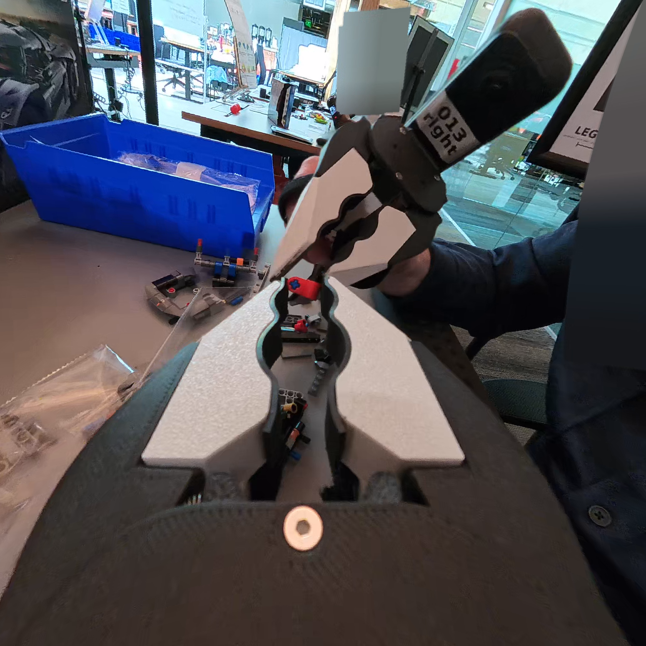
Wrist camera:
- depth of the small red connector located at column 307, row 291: 5.6 inches.
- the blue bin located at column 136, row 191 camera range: 14.0 inches.
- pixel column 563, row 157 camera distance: 22.1 inches.
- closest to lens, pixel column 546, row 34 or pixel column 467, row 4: Pixel column 546, row 34.
